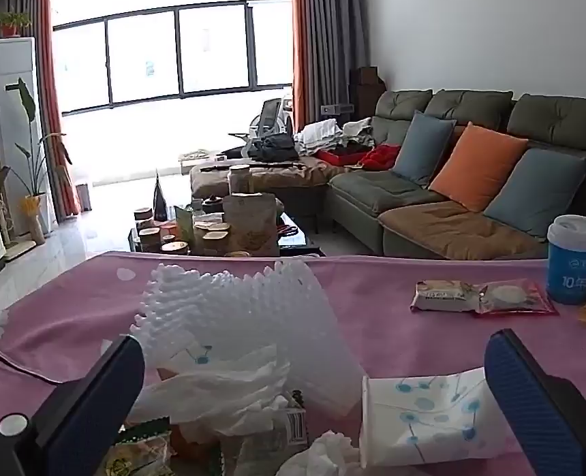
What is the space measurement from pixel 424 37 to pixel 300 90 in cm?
128.1

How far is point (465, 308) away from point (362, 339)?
0.327 feet

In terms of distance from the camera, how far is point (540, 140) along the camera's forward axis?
149.4cm

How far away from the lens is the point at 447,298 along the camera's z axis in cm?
34.3

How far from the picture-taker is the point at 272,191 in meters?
2.434

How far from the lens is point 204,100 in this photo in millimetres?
4641

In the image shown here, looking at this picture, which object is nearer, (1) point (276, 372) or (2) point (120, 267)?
(1) point (276, 372)

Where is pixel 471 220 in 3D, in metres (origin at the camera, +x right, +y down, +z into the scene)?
(0.690, -0.063, 1.522)

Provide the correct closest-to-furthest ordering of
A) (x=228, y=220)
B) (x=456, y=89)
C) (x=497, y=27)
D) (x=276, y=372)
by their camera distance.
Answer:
(x=276, y=372)
(x=228, y=220)
(x=497, y=27)
(x=456, y=89)

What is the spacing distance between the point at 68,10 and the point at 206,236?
421.7 centimetres

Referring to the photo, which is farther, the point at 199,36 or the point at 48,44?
the point at 199,36

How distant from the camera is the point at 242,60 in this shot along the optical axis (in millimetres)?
4623

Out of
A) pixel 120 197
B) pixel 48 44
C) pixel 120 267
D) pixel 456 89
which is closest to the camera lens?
pixel 120 267

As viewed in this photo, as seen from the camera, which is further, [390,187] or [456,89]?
[456,89]

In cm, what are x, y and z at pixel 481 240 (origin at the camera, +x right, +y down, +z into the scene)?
(63.9, 1.1, 132.2)

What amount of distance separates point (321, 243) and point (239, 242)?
1.232 meters

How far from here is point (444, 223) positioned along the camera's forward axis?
1.524m

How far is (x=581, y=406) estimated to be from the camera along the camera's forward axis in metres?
0.065

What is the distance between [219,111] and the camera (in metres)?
4.702

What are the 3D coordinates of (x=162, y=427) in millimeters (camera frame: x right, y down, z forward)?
(-62, 89, 176)

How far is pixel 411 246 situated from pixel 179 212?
33.29 inches

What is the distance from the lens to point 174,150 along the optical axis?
464.0 cm

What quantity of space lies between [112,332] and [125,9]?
4799 mm
